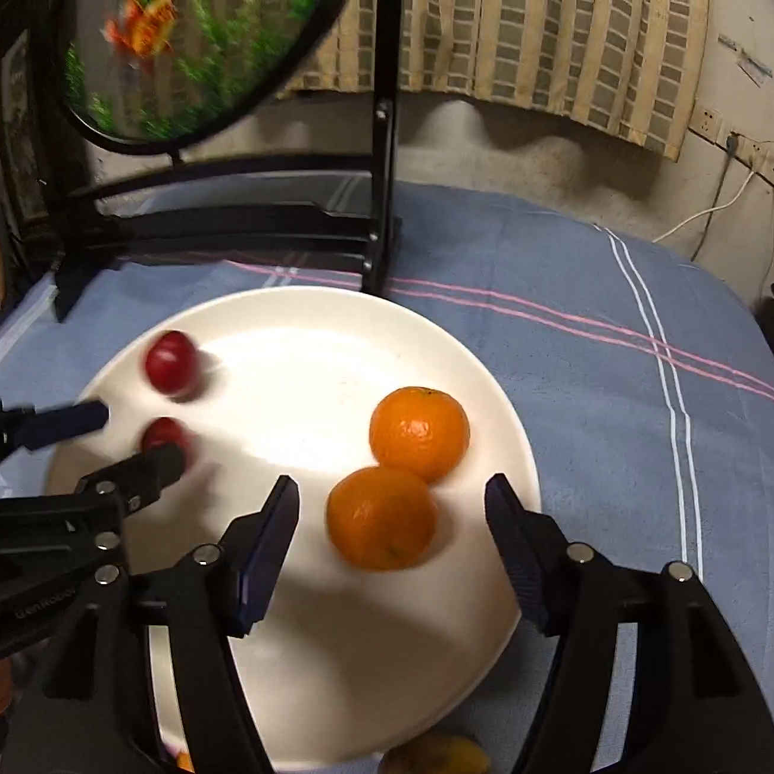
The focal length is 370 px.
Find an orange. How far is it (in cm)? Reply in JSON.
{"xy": [380, 511], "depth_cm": 12.6}
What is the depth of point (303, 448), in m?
0.184
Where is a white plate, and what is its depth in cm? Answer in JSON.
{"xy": [354, 662], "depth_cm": 12.0}
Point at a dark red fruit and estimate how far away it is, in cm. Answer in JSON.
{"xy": [172, 361], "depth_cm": 17.3}
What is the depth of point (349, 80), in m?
0.505
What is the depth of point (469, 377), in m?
0.183
